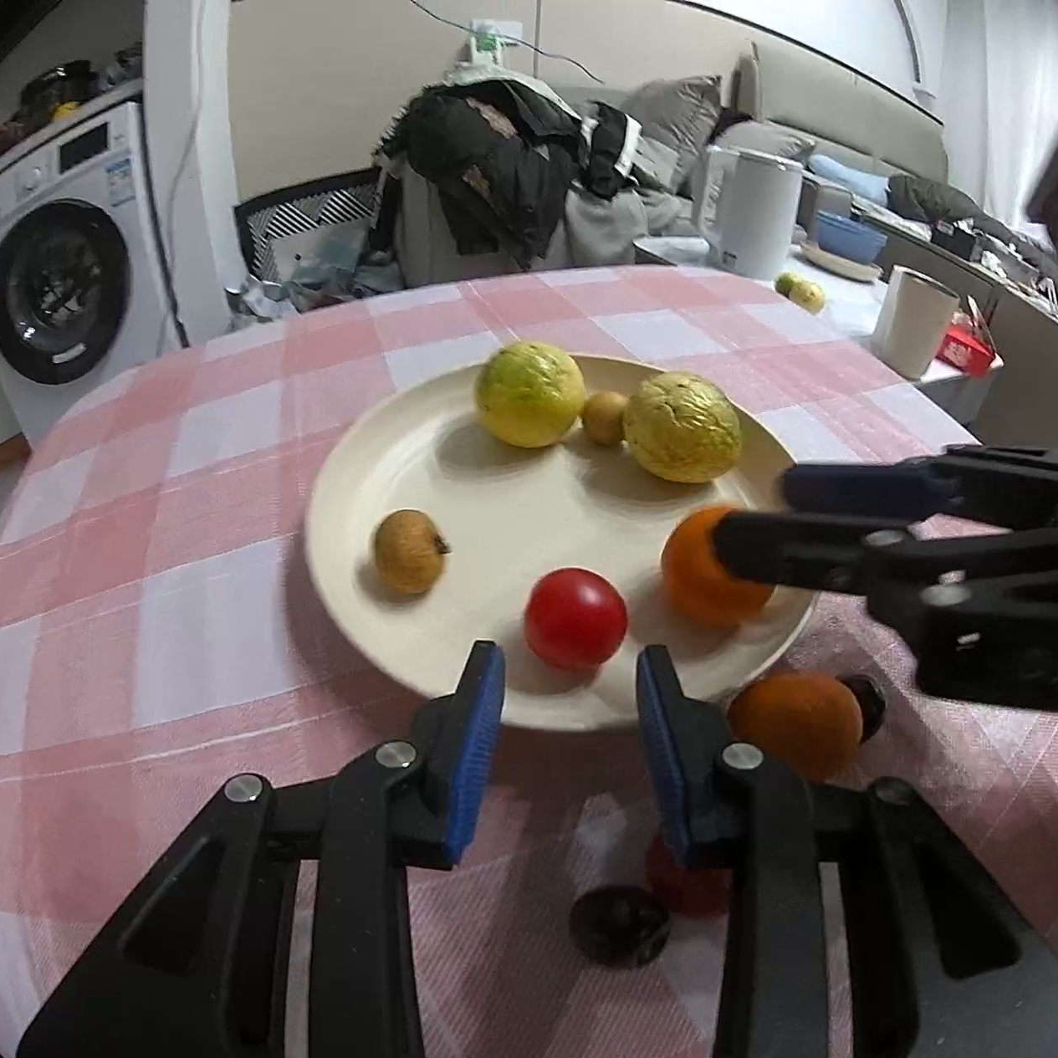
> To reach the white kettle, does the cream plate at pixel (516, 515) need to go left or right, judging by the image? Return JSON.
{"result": "right"}
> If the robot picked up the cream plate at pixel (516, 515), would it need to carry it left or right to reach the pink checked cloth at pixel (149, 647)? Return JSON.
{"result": "left"}
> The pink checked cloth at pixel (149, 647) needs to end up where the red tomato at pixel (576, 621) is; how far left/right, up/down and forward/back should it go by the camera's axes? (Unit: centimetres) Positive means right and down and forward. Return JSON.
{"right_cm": 17, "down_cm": -2, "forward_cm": -1}
